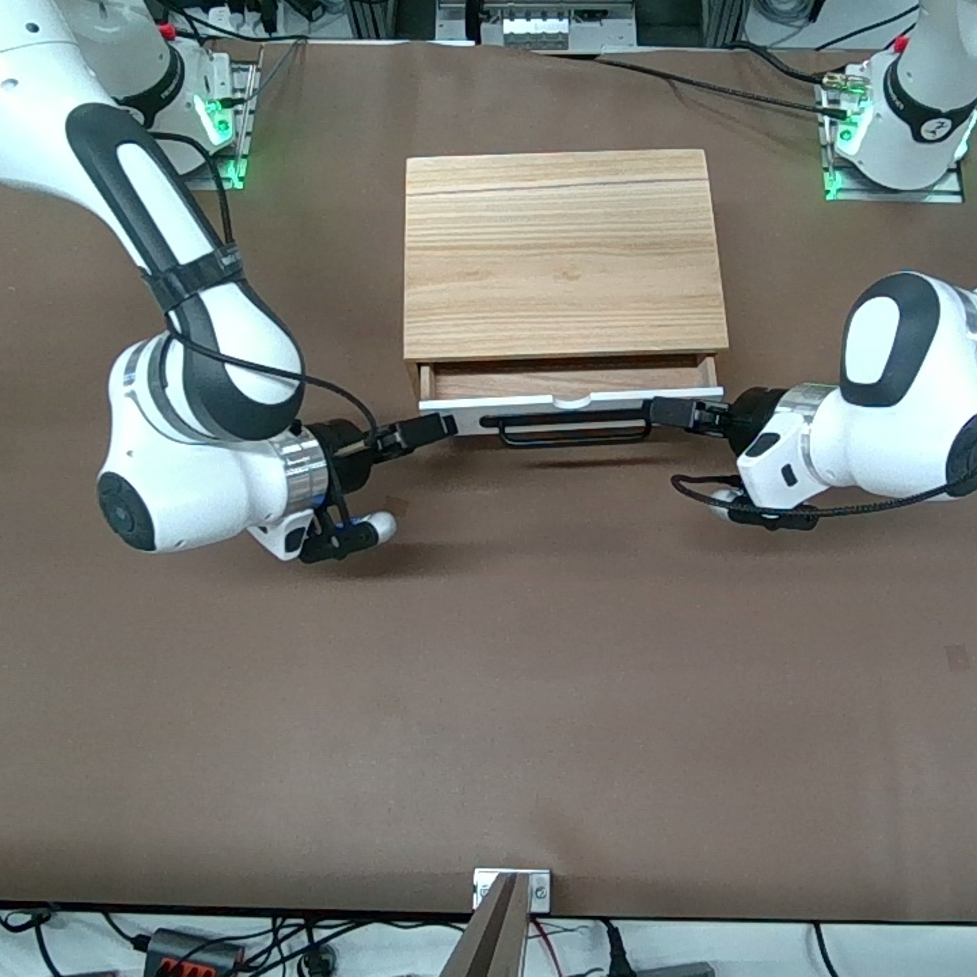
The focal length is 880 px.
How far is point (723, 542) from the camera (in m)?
1.097
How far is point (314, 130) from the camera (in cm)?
129.6
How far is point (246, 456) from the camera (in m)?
0.751
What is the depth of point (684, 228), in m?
0.989
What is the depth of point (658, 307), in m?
0.958
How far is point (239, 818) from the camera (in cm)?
99.0
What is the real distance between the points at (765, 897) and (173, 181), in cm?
90.6
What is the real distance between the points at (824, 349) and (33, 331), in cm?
106.3
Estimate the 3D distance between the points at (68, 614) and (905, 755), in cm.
99.7
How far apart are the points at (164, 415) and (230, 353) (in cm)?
8.7
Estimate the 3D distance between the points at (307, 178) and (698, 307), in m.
0.642
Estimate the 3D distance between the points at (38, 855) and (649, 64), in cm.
131.6
